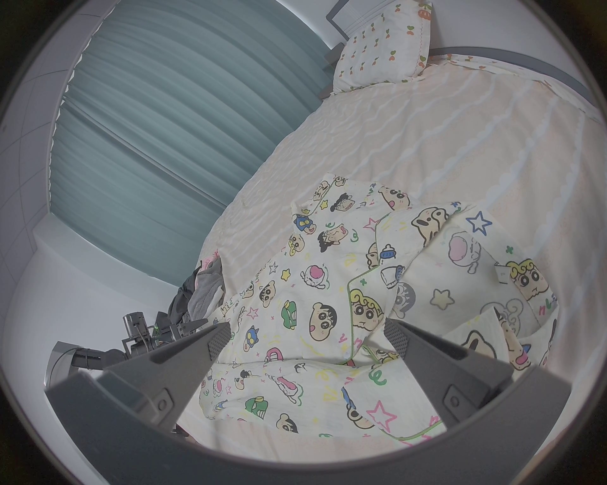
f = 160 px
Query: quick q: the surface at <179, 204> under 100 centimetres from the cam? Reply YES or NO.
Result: NO
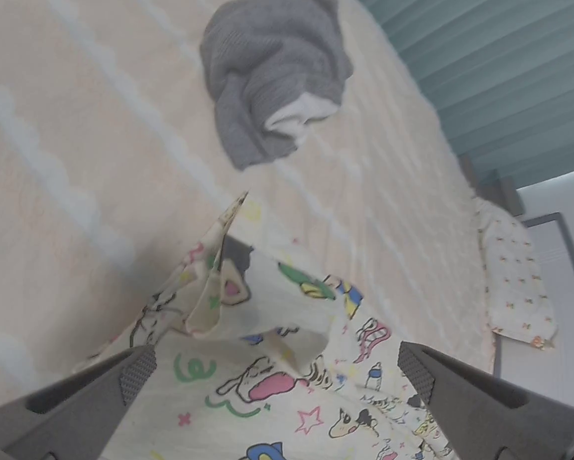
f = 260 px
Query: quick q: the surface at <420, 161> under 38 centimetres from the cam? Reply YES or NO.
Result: NO
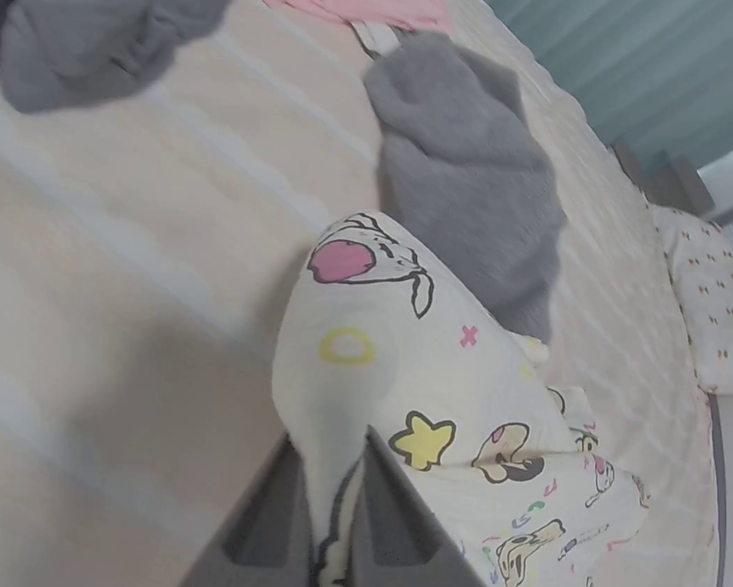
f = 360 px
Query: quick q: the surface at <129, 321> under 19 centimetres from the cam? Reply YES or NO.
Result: YES
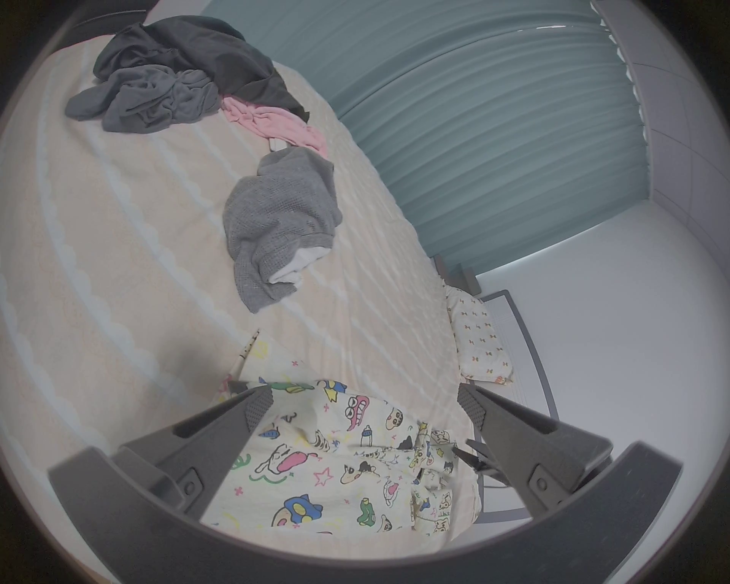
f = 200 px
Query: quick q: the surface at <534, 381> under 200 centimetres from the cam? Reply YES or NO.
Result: YES
